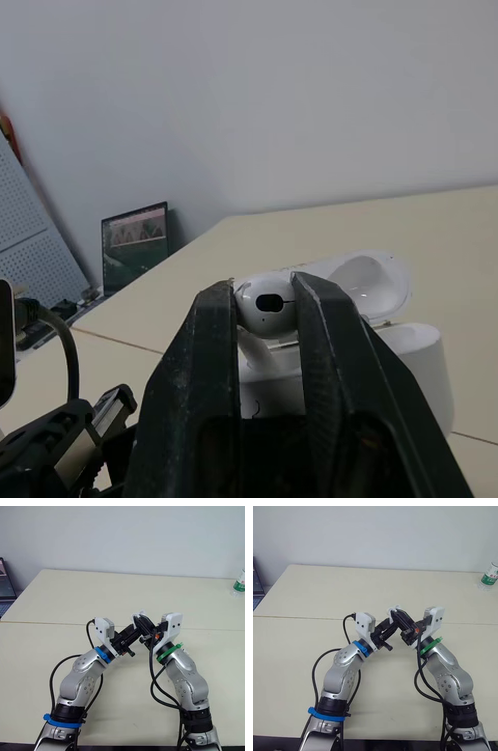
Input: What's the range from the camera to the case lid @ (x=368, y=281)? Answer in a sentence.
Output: The distance between the lens and the case lid @ (x=368, y=281) is 10.2 centimeters.
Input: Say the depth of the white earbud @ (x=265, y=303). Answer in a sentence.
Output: The estimated depth of the white earbud @ (x=265, y=303) from the camera is 9.5 centimeters.
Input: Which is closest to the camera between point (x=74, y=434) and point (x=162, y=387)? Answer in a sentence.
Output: When point (x=74, y=434) and point (x=162, y=387) are compared by distance to the camera, the closer is point (x=162, y=387).
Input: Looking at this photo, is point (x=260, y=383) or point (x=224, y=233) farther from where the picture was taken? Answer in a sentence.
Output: Ranking point (x=260, y=383) and point (x=224, y=233) by depth, the farther comes out as point (x=224, y=233).
